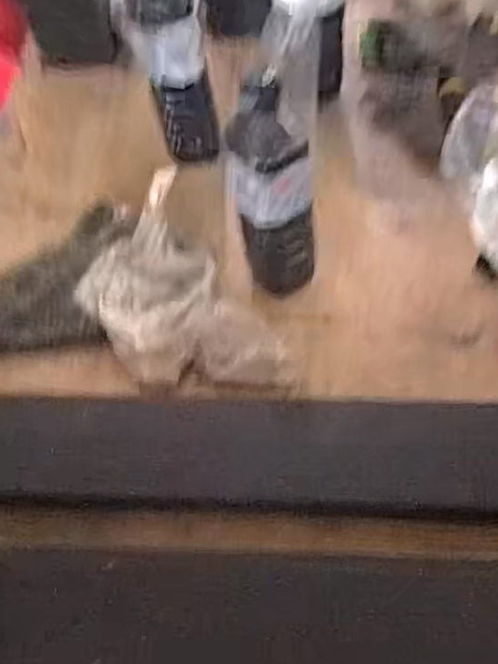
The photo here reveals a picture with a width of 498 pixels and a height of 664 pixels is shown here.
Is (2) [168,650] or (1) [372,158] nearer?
(2) [168,650]

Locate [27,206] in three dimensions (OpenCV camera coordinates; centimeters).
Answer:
(-23.3, -12.2, 74.7)

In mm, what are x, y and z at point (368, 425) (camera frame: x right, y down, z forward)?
(107, 84, 546)

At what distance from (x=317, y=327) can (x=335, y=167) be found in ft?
0.671

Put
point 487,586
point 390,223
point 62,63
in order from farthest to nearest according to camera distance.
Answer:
point 62,63 → point 390,223 → point 487,586

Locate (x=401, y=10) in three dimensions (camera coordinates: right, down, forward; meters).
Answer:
(0.187, -0.365, 0.839)

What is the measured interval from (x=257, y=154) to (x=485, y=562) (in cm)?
38.2

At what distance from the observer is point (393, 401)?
545 millimetres

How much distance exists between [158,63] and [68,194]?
17.3 centimetres

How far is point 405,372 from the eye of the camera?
56.9 centimetres

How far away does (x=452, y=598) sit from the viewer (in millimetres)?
487

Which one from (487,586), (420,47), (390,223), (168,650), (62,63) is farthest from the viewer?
(62,63)

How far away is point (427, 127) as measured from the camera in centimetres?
71.6

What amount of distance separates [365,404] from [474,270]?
184mm

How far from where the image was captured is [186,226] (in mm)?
722

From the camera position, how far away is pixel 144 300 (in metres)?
0.627

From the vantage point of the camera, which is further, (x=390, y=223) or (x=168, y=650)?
(x=390, y=223)

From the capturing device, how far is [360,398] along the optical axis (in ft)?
1.818

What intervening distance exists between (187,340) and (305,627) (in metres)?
0.280

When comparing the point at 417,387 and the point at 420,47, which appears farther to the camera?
the point at 420,47

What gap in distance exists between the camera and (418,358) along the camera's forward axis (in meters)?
0.581

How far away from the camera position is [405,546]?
50.5 centimetres
